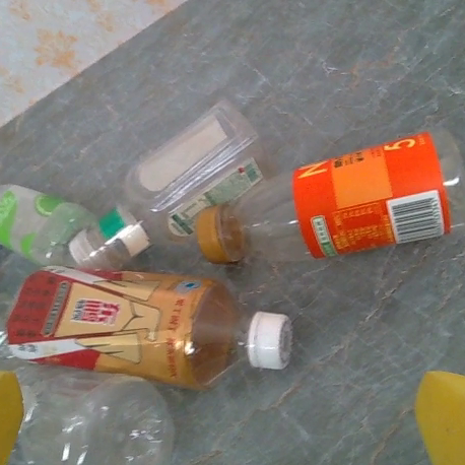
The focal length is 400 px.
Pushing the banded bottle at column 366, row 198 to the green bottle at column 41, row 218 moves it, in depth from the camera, farther
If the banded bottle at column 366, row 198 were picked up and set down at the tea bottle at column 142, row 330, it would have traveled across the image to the left.
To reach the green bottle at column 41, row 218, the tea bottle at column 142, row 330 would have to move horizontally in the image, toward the left.
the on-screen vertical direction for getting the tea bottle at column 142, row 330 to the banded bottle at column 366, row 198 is up
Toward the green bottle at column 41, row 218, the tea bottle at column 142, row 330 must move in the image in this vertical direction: up.
